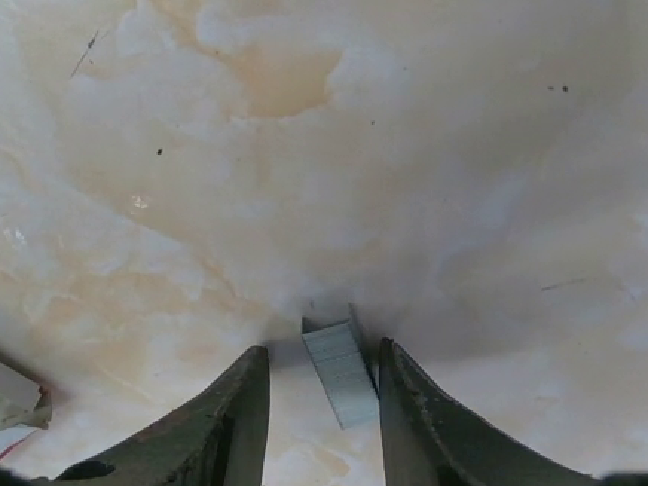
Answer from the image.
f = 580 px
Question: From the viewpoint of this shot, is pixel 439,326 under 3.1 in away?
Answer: nope

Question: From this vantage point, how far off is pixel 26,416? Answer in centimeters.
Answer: Looks like 14.5 cm.

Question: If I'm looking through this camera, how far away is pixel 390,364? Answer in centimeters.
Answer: It's roughly 12.6 cm from the lens.

